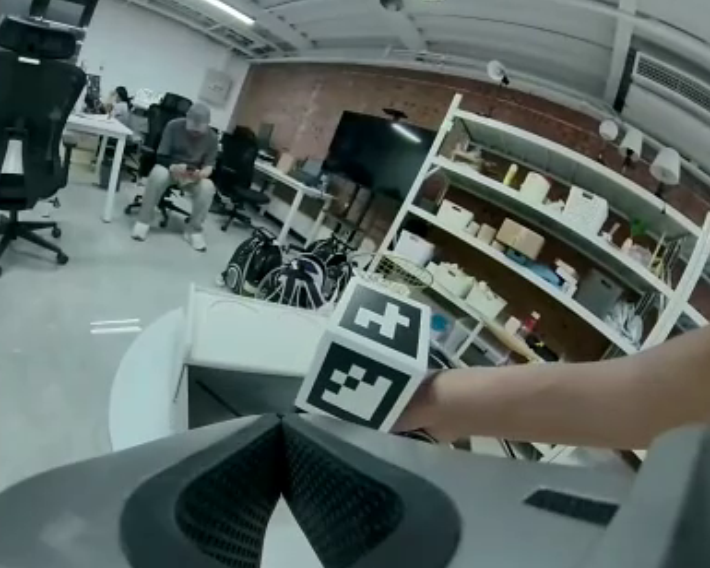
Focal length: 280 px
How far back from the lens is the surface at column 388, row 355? About 162 millimeters
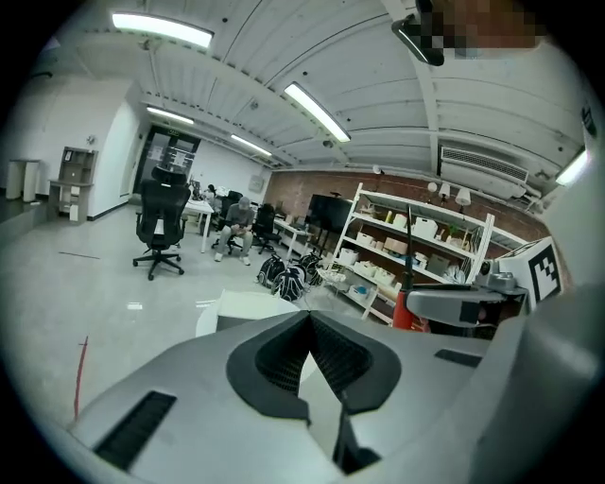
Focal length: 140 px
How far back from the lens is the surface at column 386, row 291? About 1391 millimeters
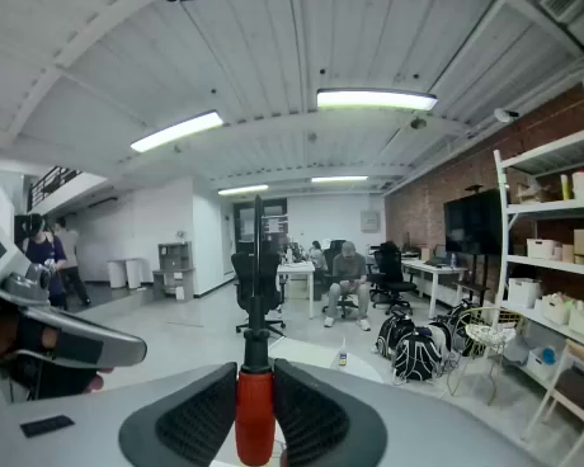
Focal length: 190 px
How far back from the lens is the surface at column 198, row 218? About 3727 millimeters
